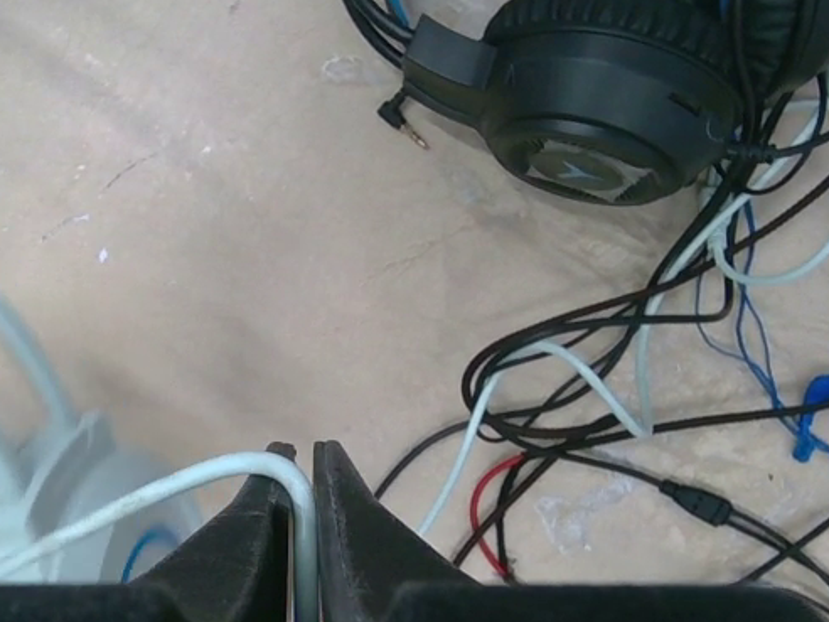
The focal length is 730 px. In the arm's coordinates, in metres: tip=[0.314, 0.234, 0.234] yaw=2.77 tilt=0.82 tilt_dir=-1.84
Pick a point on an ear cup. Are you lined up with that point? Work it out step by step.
Ear cup: at (811, 4)
Going straight down, the gripper lands at: (356, 372)
Offset right in the image: about 0.159 m
Offset up in the image: about 0.134 m
Image right, in the arm's axes = (cos(yaw), sin(yaw)) = (cos(2.77), sin(2.77)) = (-0.932, 0.363)
Image up, in the arm's axes = (-sin(yaw), cos(yaw)) = (-0.363, -0.932)
Move = offset right * image right + offset up * image up = 0.159 * (-0.932, 0.363) + 0.134 * (-0.363, -0.932) = (-0.197, -0.067) m
Goal = tip + move = (0.314, 0.234) + (-0.197, -0.067) = (0.117, 0.167) m
Length of the move = sqrt((-0.197)^2 + (-0.067)^2) = 0.208 m
Lined up (within 0.02 m)? 0.208 >= 0.02, so no
